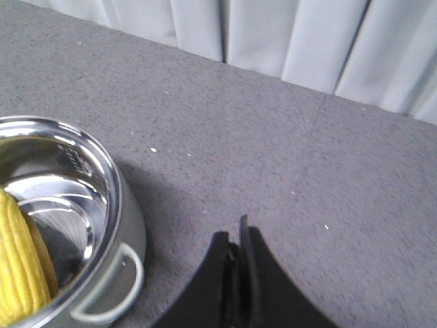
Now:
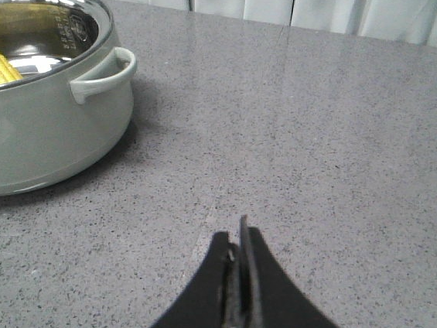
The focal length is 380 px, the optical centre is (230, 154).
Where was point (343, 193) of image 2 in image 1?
out of view
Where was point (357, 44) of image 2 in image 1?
[409, 133]
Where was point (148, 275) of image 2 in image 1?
out of view
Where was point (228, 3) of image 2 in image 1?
[266, 61]
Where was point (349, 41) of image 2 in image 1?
[400, 127]
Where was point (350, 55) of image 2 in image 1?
[398, 153]
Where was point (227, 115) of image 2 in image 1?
hidden
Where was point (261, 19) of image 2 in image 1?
[301, 83]
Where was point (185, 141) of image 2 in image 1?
hidden
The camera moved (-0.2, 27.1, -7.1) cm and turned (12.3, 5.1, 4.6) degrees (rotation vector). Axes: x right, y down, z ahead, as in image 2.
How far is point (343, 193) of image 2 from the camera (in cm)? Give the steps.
Same point in image 1: out of view, so can't triangulate
Depth ≈ 41.4 cm
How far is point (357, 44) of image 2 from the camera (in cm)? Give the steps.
Same point in image 1: (409, 133)
Lens distortion: small
Without the rotation = (409, 133) rotated by (-12.3, -5.1, -4.6) degrees = (371, 202)
Shift in y = 202 − 44 = 158 px
Pixels from centre = 202 − 154 = 48 px
Depth = (focal length × move down − pixels from centre × move ahead) / shift = (380 × 27.1 − 48 × (-7.1)) / 158 = (10298 − (-340.8)) / 158 = 10638.8 / 158 = 67.3 cm
